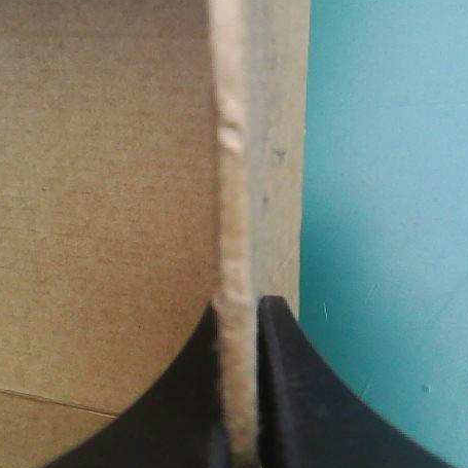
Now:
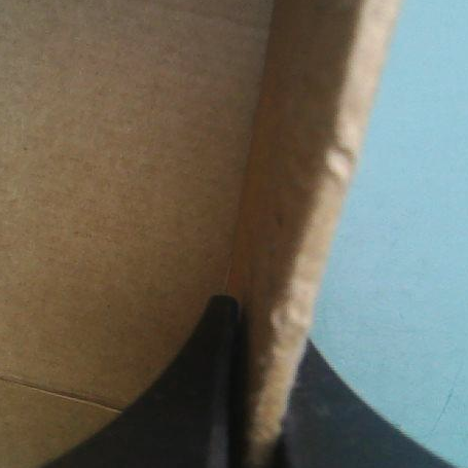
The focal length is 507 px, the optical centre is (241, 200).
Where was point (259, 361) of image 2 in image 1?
on the gripper
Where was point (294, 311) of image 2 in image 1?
moved
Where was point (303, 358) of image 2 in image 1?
on the gripper
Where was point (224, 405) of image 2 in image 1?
on the gripper
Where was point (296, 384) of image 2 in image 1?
on the gripper
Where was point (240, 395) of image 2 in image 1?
on the gripper
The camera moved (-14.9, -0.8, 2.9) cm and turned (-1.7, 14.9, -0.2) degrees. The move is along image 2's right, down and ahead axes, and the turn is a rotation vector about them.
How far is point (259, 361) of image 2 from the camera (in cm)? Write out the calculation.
Same point in image 1: it moves with the camera, so can't triangulate
Depth ~ 9.1 cm
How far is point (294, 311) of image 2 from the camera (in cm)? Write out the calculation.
Same point in image 1: it moved, so can't triangulate
Depth ~ 8.5 cm
